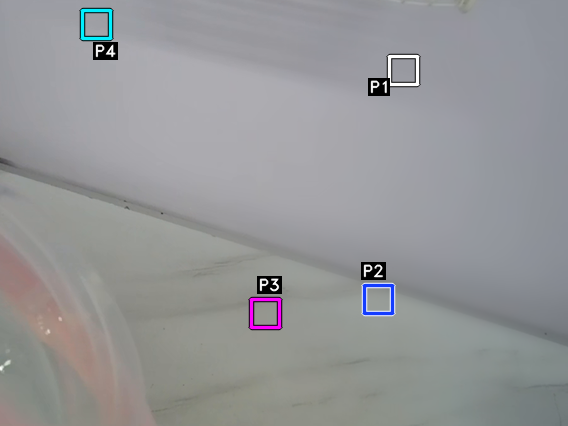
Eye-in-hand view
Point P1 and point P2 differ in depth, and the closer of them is point P1.
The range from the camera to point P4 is 447mm.
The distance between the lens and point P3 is 491mm.
